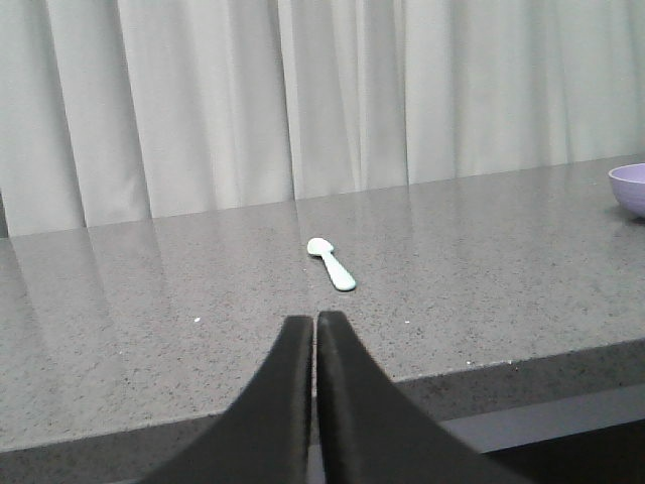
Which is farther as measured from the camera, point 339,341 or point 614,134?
point 614,134

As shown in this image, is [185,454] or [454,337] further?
[454,337]

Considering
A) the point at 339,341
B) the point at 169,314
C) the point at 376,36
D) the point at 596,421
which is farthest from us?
the point at 376,36

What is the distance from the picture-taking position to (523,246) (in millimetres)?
586

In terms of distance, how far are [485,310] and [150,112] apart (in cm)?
69.8

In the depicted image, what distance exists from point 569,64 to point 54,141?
1.001 m

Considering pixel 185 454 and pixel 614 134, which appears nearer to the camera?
pixel 185 454

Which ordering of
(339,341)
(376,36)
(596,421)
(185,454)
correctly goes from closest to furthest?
(185,454)
(339,341)
(596,421)
(376,36)

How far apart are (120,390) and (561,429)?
0.347 meters

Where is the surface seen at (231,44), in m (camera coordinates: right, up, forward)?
(-0.142, 0.308, 0.879)

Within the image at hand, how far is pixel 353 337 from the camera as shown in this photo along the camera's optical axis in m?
0.103

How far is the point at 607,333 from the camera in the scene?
38.6 cm

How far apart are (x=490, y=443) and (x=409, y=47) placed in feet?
2.422

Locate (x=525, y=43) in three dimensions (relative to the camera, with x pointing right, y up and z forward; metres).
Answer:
(0.409, 0.338, 0.962)

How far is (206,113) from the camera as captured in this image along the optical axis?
939 millimetres

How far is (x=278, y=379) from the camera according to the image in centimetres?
8.6

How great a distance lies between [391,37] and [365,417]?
953mm

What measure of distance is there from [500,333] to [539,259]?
0.175m

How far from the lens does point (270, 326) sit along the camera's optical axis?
1.508 feet

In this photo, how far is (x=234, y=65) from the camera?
2.918 feet

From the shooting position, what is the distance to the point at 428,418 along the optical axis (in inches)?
2.97

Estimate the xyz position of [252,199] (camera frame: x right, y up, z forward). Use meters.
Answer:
(-0.116, 0.040, 0.970)

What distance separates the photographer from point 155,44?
0.884m
